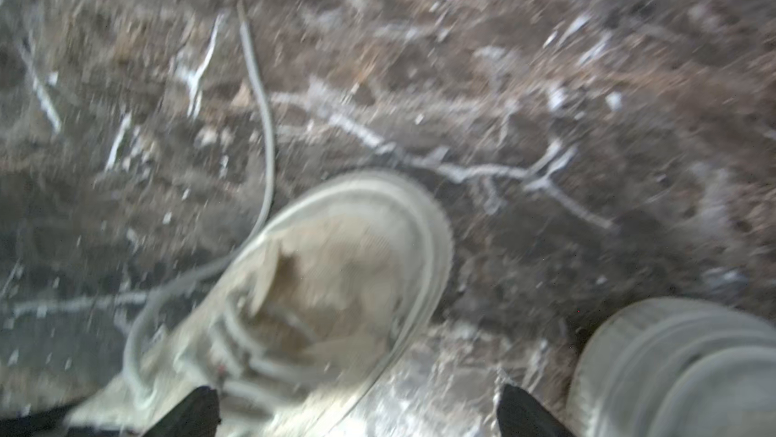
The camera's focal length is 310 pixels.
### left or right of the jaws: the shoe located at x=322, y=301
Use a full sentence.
For alignment with the shoe located at x=322, y=301, the direction of travel is left.

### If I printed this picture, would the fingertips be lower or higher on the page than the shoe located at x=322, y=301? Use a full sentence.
In the picture, the fingertips appear lower than the shoe located at x=322, y=301.

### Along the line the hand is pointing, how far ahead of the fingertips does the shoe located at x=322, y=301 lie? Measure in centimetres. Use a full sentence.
The along-axis distance from the fingertips to the shoe located at x=322, y=301 works out to 4.8 centimetres.

